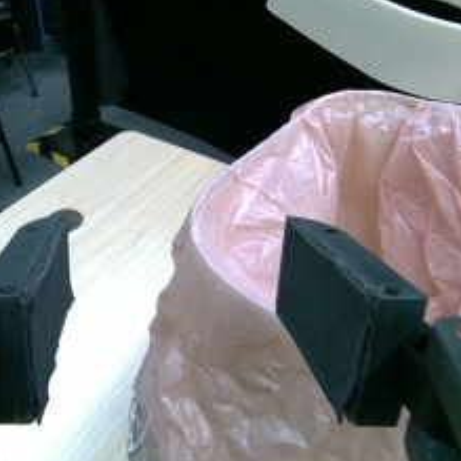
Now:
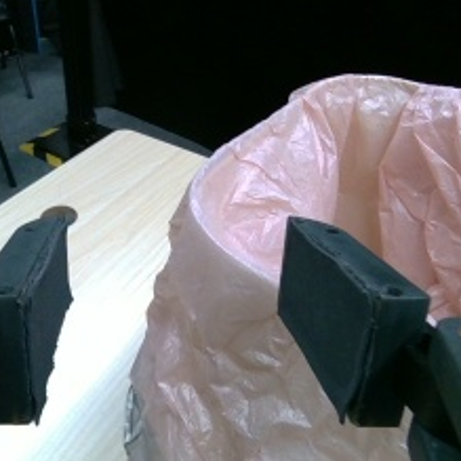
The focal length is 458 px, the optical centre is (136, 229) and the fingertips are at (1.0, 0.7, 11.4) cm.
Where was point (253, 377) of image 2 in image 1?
[253, 398]
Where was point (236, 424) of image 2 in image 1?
[238, 442]
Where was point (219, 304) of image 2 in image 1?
[220, 328]
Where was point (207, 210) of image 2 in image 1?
[208, 234]
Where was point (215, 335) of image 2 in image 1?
[217, 357]
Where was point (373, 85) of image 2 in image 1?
[373, 100]
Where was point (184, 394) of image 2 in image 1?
[186, 409]
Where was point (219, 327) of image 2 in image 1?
[221, 350]
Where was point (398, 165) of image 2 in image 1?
[398, 179]
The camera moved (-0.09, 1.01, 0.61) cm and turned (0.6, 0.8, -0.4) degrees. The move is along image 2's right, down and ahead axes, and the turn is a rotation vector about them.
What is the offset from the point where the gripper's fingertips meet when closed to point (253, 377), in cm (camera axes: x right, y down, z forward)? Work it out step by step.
Match in image 1: (253, 398)
Lens distortion: small
Without the rotation = (253, 398) rotated by (-0.6, -0.8, 0.4) degrees = (245, 404)
Shift in y = 404 - 377 = 27 px
Pixels from centre = 404 - 229 = 175 px
Depth = (focal length * move down - pixels from centre * move ahead) / shift = (458 * 1.01 - 175 * 0.61) / 27 = (462.58 - 106.75) / 27 = 355.83 / 27 = 13.2 cm
Right of the camera = (x - centre x) * depth / focal length = (253 - 136) * 13.2 / 458 = 3.4 cm
Down from the camera = (y - centre y) * depth / focal length = (377 - 229) * 13.2 / 458 = 4.3 cm
From the fingertips = (right, down, depth) - fingertips = (3.4, 4.3, 13.2) - (1.0, 0.7, 11.4) = (2.4, 3.6, 1.8) cm
Between the fingers? no
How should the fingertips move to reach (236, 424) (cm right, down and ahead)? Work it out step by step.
Match in image 1: (238, 442)
Lens distortion: small
Without the rotation = (238, 442) rotated by (-0.6, -0.8, 0.4) degrees = (230, 448)
Shift in y = 448 - 424 = 24 px
Pixels from centre = 448 - 229 = 219 px
Depth = (focal length * move down - pixels from centre * move ahead) / shift = (458 * 1.01 - 219 * 0.61) / 24 = (462.58 - 133.59) / 24 = 328.99 / 24 = 13.7 cm
Right of the camera = (x - centre x) * depth / focal length = (236 - 136) * 13.7 / 458 = 3.0 cm
Down from the camera = (y - centre y) * depth / focal length = (424 - 229) * 13.7 / 458 = 5.8 cm
From the fingertips = (right, down, depth) - fingertips = (3.0, 5.8, 13.7) - (1.0, 0.7, 11.4) = (2.0, 5.1, 2.3) cm
Between the fingers? no
